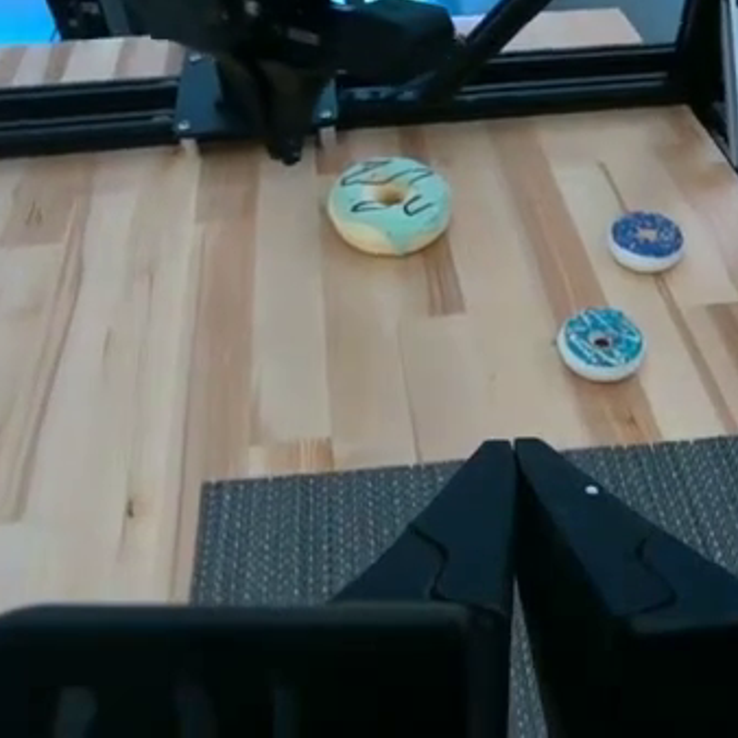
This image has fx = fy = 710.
[request] How much jaw opening does the blue-iced donut seen at 601,341 require? Reply in plain English.
[reply] The breadth of the blue-iced donut seen at 601,341 is about 4.8 cm.
[request] How much jaw opening does the pale iced donut seen at 391,199 require? Reply in plain English.
[reply] The breadth of the pale iced donut seen at 391,199 is about 8.0 cm.
[request] Please tell me the depth of the blue-iced donut seen at 601,341 as seen from the camera. Reply in plain English.
[reply] In this image, the depth of the blue-iced donut seen at 601,341 is roughly 41.0 cm.
[request] In three-dimensional space, how far apart are the pale iced donut seen at 391,199 and the blue-iced donut seen at 601,341? Reply in plain English.
[reply] The distance from the pale iced donut seen at 391,199 to the blue-iced donut seen at 601,341 is 17.0 cm.
